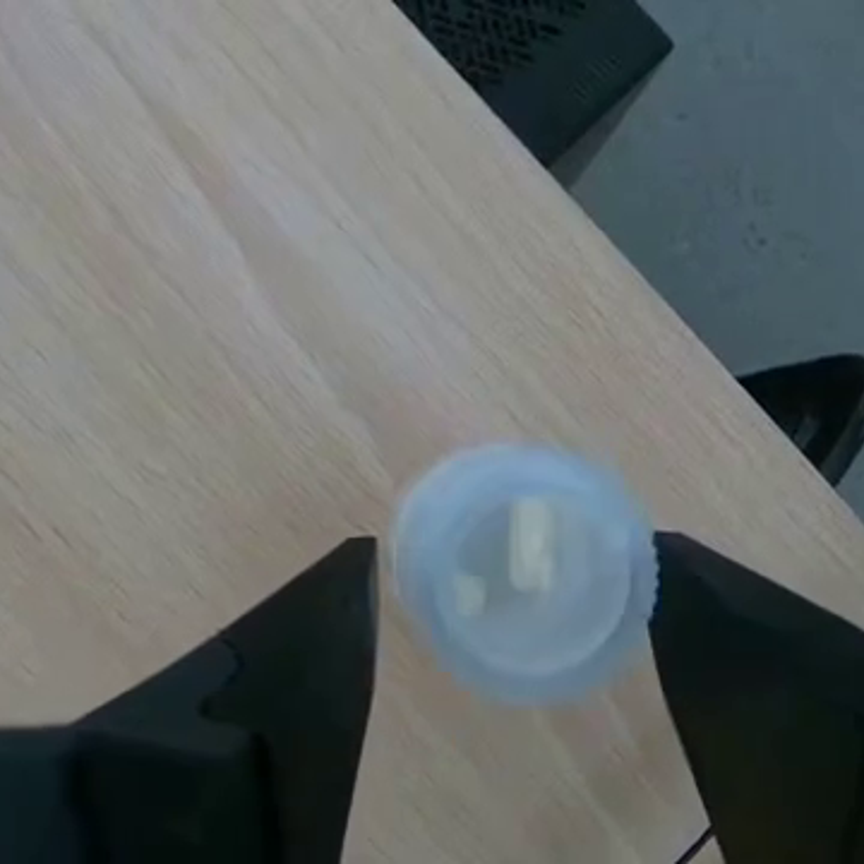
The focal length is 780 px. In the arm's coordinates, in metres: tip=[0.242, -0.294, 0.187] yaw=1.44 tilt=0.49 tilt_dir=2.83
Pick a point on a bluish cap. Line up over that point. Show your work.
Bluish cap: pixel (522, 572)
Where the gripper would land: (516, 571)
Gap right in the picture: about -0.002 m
Gap up in the picture: about 0.001 m
Picture right, in the arm's axes = (cos(yaw), sin(yaw)) = (cos(1.44), sin(1.44)) = (0.130, 0.991)
Picture up, in the arm's axes = (-sin(yaw), cos(yaw)) = (-0.991, 0.130)
Move = gap right * picture right + gap up * picture up = -0.002 * (0.130, 0.991) + 0.001 * (-0.991, 0.130) = (-0.001, -0.002) m
Target = tip + move = (0.242, -0.294) + (-0.001, -0.002) = (0.241, -0.296) m
Length of the move = sqrt((-0.001)^2 + (-0.002)^2) = 0.002 m
Already lined up (within 0.02 m)? 0.002 < 0.02, so yes
